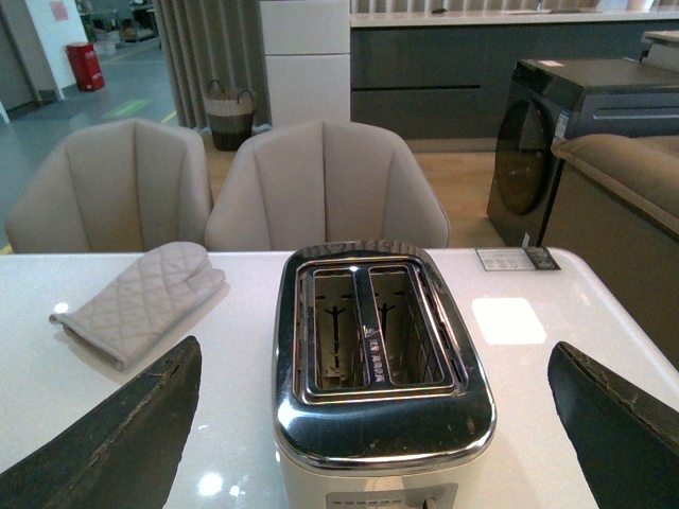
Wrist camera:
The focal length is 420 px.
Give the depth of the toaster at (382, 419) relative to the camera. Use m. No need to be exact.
0.28 m
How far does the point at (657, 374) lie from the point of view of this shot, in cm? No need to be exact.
55 cm
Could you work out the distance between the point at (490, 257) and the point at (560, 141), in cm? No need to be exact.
119 cm
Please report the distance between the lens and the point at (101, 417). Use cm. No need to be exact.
7 cm
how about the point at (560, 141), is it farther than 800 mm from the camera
yes
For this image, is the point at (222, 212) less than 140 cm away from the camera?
yes
